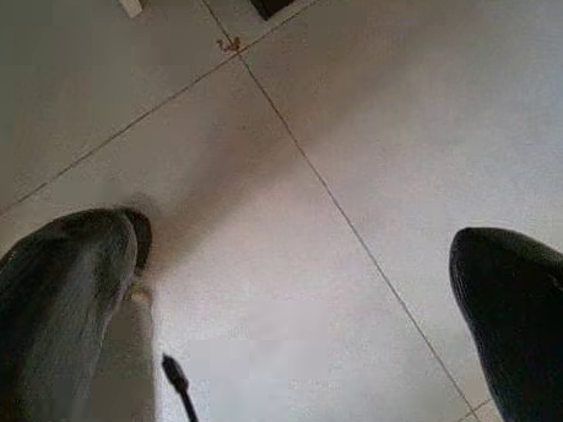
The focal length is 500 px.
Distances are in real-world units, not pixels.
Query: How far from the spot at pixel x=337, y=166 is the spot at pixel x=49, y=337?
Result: They're about 59.4 cm apart.
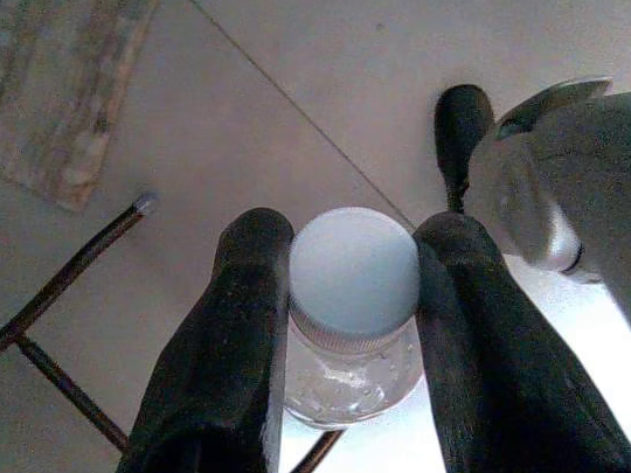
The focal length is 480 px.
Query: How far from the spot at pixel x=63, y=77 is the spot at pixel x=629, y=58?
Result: They're about 72.6 cm apart.
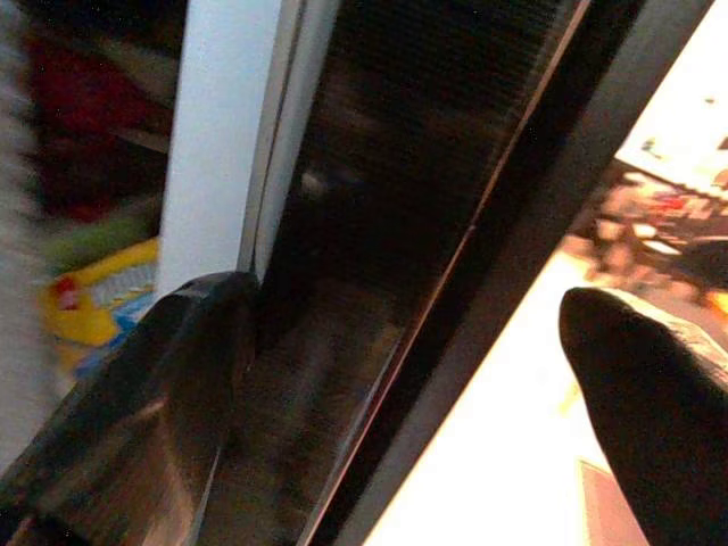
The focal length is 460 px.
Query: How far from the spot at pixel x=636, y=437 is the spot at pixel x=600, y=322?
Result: They're about 2.2 cm apart.
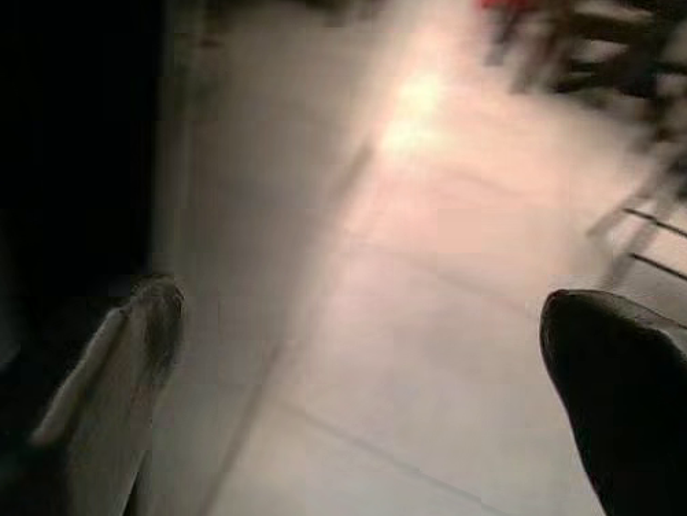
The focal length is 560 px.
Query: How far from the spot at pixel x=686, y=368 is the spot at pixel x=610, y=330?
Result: They're about 1.5 cm apart.
